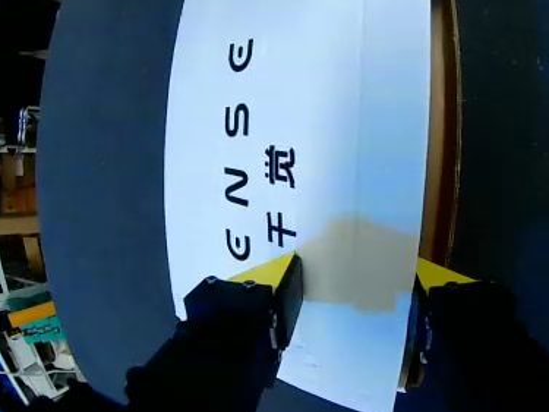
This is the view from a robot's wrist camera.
Depth comparison between point (281, 311) and point (255, 60): which is farther?
Answer:
Point (255, 60)
Length of the straight line joining point (287, 91) and point (356, 53)? In centimetres, please. Say it as you would aloud.
Answer:
Three centimetres
Who's closer to the camera, point (404, 104) or point (505, 186)?
Answer:
Point (404, 104)
Length of the straight line joining point (249, 43) and point (505, 186)? In centimetres, please. Say it as you would aloud.
Answer:
Thirteen centimetres
Tell me the distance between point (255, 60) and point (281, 311). In centimetres, please. Say it as you would aloud.
Answer:
Nine centimetres
Is it point (249, 43) or point (356, 53) that's closer to the camera?
Answer:
Point (356, 53)
